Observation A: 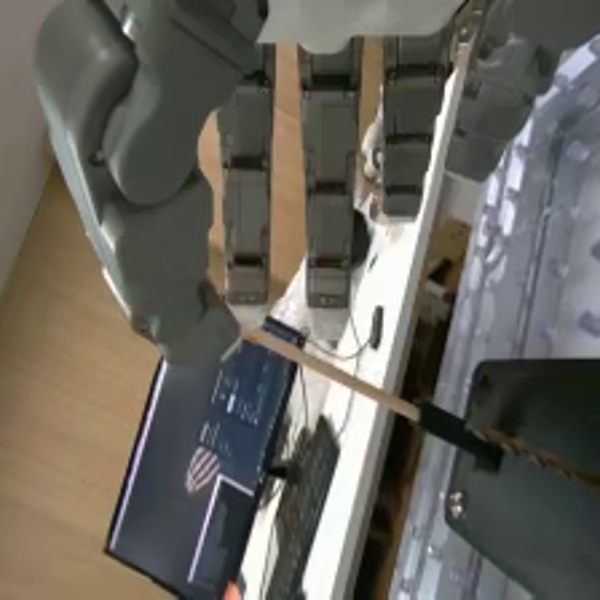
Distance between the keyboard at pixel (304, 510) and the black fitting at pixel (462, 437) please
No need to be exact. I'd say 0.6 metres.
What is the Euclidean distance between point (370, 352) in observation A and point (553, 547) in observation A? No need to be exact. It comes to 0.5 metres.
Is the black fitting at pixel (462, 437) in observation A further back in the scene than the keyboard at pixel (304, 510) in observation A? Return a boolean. false
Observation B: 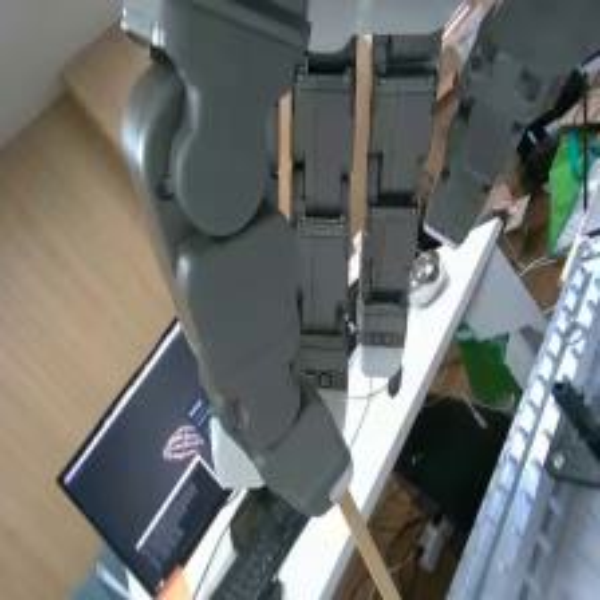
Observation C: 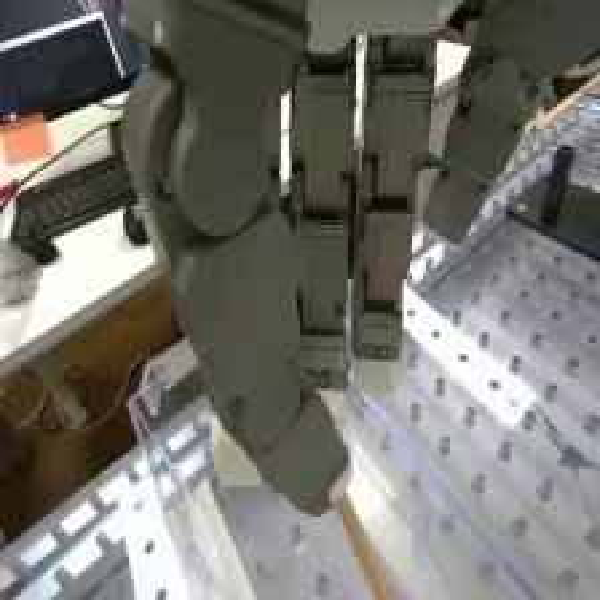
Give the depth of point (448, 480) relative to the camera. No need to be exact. Maybe 0.2 metres.
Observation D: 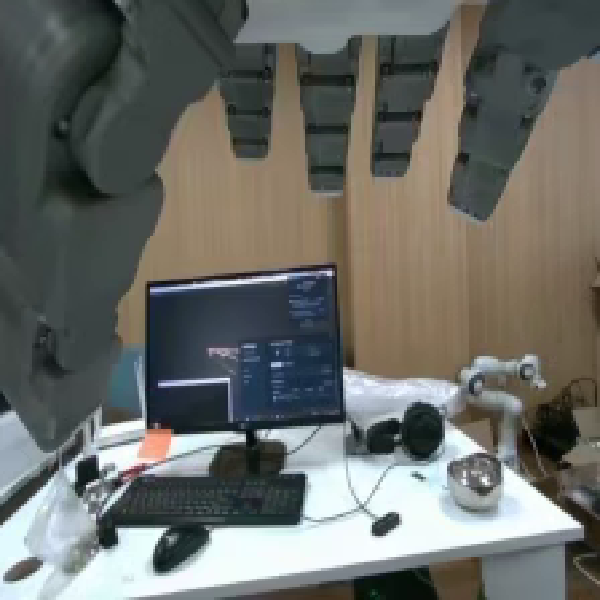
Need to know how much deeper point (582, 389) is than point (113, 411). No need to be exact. 0.7 metres.
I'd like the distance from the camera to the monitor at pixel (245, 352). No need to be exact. 1.0 metres.
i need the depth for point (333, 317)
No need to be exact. It's about 1.0 metres away.
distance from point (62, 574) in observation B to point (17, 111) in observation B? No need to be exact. approx 2.1 metres
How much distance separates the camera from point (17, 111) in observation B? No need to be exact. That's 2.2 metres.
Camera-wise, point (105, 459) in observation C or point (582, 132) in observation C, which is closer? It's point (582, 132) in observation C.
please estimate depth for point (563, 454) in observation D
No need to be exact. It's 2.5 metres away.
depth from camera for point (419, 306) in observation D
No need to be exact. It's about 2.6 metres away.
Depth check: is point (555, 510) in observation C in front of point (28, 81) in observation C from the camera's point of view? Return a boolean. true
